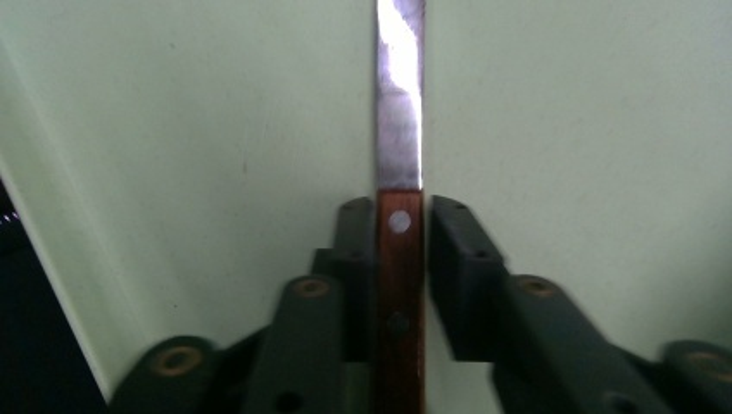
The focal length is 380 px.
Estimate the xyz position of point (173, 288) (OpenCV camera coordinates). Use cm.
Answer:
(-6.1, 2.6, 11.9)

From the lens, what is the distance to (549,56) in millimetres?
117

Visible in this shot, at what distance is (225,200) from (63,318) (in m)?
0.062

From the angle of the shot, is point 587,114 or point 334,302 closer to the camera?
point 334,302

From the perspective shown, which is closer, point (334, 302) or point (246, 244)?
point (334, 302)

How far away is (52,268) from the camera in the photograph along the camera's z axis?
0.112 meters

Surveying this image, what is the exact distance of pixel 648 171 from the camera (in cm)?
11.3

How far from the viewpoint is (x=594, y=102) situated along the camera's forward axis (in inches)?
4.55

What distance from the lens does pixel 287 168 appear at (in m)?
0.121

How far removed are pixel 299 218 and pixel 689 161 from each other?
12.0 centimetres

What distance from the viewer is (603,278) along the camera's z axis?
4.44 inches

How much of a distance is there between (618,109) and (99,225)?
6.64 inches

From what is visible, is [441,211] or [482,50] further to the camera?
[482,50]

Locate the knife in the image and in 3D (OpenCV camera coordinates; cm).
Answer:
(397, 285), at (0.8, 1.9, 9.1)

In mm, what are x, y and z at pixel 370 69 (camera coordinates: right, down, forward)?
(2, -44, 121)

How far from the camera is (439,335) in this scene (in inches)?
4.15

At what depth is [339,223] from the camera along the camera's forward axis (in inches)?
3.42

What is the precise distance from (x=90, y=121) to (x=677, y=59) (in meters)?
0.188
